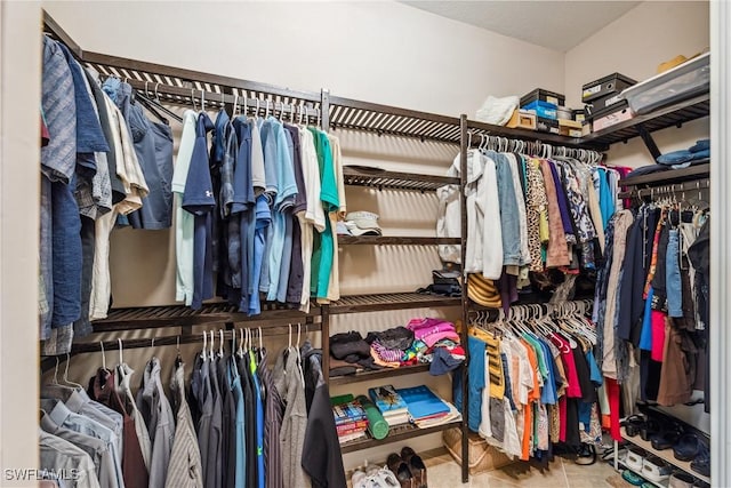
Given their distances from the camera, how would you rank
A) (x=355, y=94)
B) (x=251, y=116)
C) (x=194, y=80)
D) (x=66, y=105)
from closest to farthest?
(x=66, y=105) → (x=194, y=80) → (x=251, y=116) → (x=355, y=94)

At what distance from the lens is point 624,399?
1.68 metres

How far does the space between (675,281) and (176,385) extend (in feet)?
6.83

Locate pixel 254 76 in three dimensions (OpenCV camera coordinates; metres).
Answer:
(-0.58, -0.87, 1.57)

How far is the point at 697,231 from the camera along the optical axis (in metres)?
1.28

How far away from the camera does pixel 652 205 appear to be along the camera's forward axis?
4.97 feet

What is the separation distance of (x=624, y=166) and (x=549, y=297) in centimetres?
100

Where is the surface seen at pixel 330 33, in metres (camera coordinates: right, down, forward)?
(-0.20, -1.19, 1.71)

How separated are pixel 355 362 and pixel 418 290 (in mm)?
630

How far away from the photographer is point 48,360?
107cm

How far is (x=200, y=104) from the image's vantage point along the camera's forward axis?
1.39 metres

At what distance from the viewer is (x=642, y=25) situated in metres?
1.84

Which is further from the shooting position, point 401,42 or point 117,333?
point 401,42

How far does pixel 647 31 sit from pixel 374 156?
1800mm

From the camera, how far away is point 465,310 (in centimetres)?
162

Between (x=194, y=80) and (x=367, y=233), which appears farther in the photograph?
(x=367, y=233)

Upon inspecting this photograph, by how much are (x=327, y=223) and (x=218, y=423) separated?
2.79 feet

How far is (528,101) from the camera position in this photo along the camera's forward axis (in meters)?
1.94

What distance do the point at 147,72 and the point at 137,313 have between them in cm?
94

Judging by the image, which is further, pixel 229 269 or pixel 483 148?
pixel 483 148

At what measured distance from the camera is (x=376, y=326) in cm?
179

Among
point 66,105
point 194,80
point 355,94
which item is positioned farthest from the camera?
point 355,94

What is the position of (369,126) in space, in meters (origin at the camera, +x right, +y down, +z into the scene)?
(0.02, -0.68, 1.73)
